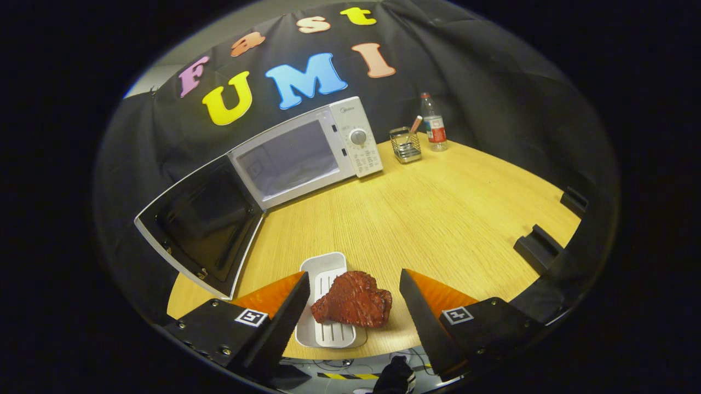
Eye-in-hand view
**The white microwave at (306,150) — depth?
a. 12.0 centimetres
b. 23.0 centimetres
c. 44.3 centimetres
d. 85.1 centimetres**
c. 44.3 centimetres

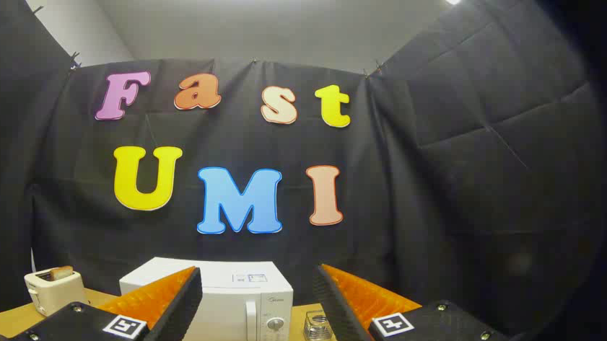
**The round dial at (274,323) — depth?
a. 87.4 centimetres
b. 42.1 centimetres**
b. 42.1 centimetres

